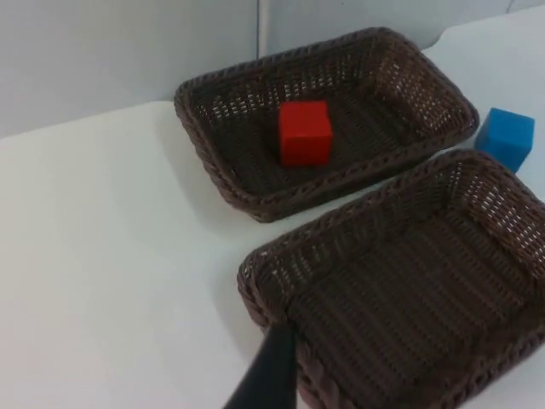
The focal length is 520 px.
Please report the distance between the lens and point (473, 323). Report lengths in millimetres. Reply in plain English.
Relative to the camera, point (473, 323) sits at a depth of 479 millimetres.
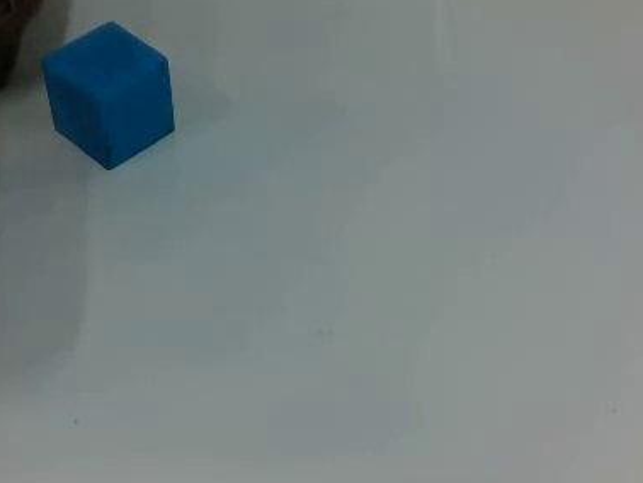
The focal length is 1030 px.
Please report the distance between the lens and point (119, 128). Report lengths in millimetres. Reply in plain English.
Relative to the camera, point (119, 128) sits at a depth of 556 millimetres.
